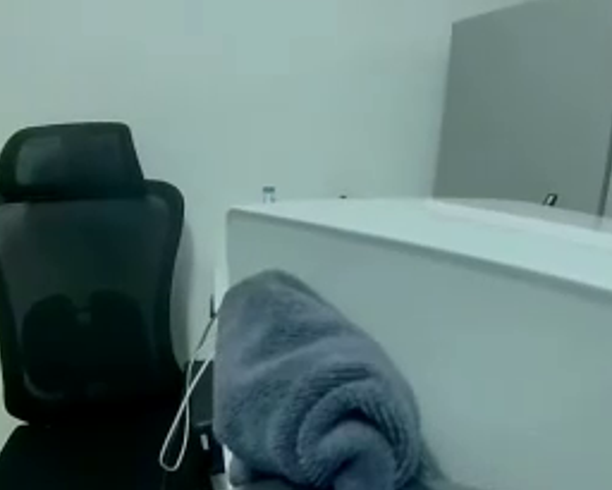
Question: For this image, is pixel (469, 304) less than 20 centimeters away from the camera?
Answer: yes

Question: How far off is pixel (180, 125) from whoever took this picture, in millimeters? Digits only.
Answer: 924

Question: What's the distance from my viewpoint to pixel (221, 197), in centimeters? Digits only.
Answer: 98.2

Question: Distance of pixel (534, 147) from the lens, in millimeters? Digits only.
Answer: 702

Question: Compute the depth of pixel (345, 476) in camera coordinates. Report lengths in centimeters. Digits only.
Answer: 8.0

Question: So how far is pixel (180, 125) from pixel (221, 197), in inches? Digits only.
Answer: 8.3

